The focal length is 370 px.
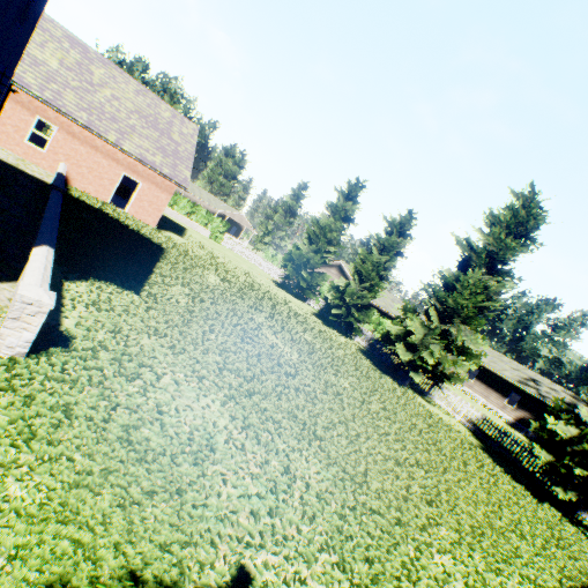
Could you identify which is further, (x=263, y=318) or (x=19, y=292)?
(x=263, y=318)

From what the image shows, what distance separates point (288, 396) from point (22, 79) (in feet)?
70.3

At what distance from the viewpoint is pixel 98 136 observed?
20.7 meters

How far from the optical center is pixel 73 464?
160 inches

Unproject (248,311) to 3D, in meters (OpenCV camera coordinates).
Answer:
(-2.13, 0.82, 17.09)

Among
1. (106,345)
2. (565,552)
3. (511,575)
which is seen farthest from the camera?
(565,552)

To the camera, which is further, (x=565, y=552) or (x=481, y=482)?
(x=481, y=482)

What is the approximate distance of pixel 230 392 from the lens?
319 inches

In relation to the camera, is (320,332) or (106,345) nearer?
(106,345)

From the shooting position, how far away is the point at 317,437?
8524mm

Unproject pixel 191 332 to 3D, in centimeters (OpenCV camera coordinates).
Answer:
(-289, 107, 1019)

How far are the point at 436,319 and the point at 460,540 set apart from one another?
15.6m

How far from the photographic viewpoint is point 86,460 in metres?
4.19

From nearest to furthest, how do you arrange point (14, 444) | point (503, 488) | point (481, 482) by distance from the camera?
point (14, 444), point (481, 482), point (503, 488)

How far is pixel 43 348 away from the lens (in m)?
5.43

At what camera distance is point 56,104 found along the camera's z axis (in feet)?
63.8

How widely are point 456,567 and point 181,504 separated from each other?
5.47m

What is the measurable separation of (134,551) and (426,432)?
14.1 meters

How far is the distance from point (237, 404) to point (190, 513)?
3379mm

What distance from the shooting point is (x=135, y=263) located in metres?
13.3

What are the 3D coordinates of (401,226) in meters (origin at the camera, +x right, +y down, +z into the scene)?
(7.95, -4.98, 28.07)

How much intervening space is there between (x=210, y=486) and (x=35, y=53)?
25387mm

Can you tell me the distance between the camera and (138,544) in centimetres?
366
